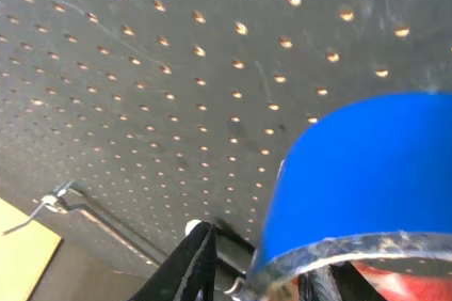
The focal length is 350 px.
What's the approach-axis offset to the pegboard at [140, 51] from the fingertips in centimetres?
about 9.8 cm
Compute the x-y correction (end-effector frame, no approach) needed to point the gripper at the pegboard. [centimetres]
left by 6.0 cm / up by 2.0 cm
